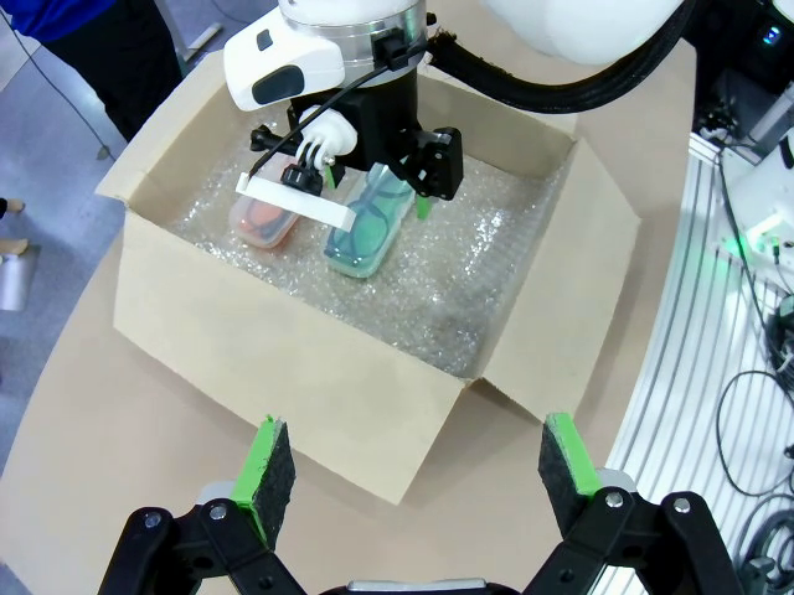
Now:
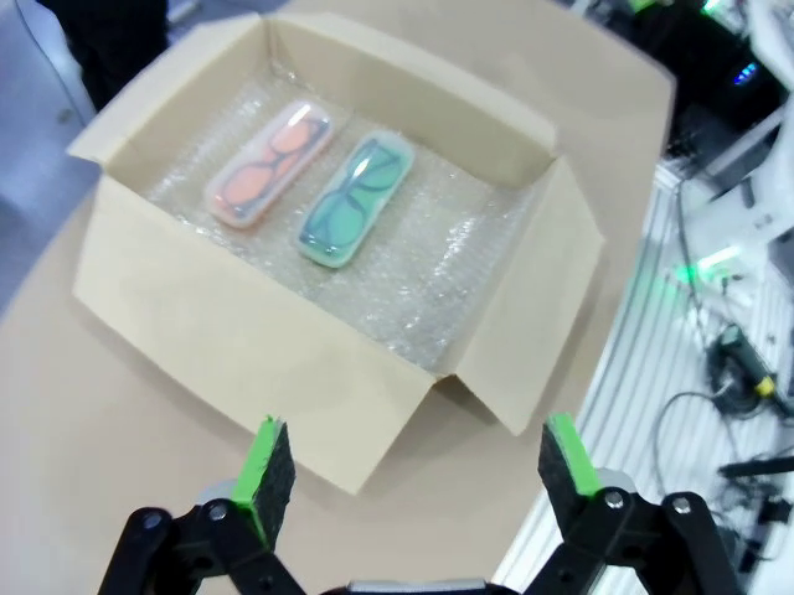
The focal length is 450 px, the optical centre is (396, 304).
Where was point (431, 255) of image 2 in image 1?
[460, 256]
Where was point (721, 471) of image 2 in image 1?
[787, 451]
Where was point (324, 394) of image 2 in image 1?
[356, 407]
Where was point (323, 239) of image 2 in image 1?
[348, 251]
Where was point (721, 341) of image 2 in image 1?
[779, 313]
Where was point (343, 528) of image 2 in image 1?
[388, 538]
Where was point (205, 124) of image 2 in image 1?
[224, 150]
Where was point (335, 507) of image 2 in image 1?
[380, 517]
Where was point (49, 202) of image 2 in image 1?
[98, 239]
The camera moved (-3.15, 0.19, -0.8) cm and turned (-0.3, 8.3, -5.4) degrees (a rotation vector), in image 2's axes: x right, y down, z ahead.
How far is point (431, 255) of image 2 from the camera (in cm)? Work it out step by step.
In image 1: (460, 256)
Lens distortion: small
Corrected for the turn = (460, 256) rotated by (0.3, -8.3, 5.4) degrees = (399, 257)
Disparity in x = 399 - 431 = -32 px
Pixels from centre = 399 - 396 = 3 px
Depth = (focal length · move right - pixels from centre · move ahead) / disparity = (450 · (-3.15) - 3 · (-0.8)) / (-32) = (-1417.5 - (-2.4)) / (-32) = -1415.1 / (-32) = 44.2 cm
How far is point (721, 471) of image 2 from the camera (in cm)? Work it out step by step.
In image 1: (787, 451)
Lens distortion: too large to triangulate
Depth ≈ 55.9 cm
